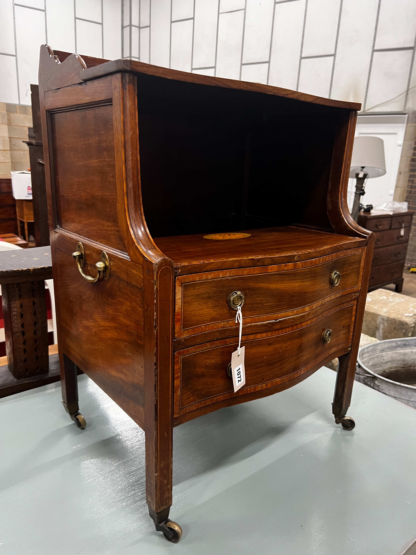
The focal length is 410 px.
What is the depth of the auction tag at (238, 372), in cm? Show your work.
Endpoints: (238, 349), (238, 389)
Real size ≈ 10.7 cm
Apparent size = 389 - 349 = 40 px
Distance = focal length · real size / apparent size = 410 · 10.7 / 40 = 109.7 cm
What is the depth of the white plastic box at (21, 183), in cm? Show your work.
Endpoints: (22, 171), (22, 199)
Real size ≈ 34.4 cm
Apparent size = 199 - 171 = 28 px
Distance = focal length · real size / apparent size = 410 · 34.4 / 28 = 503.7 cm
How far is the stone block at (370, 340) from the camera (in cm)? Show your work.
Endpoints: (359, 341), (378, 341)
Real size ≈ 11.8 cm
Apparent size = 378 - 359 = 19 px
Distance = focal length · real size / apparent size = 410 · 11.8 / 19 = 254.6 cm
